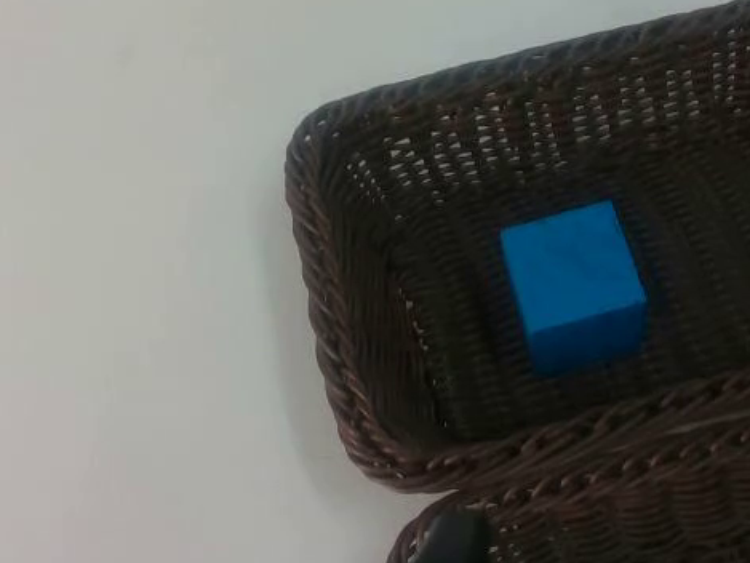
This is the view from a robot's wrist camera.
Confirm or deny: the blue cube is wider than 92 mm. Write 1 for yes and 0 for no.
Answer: 0
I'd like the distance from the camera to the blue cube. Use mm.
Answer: approximately 396 mm
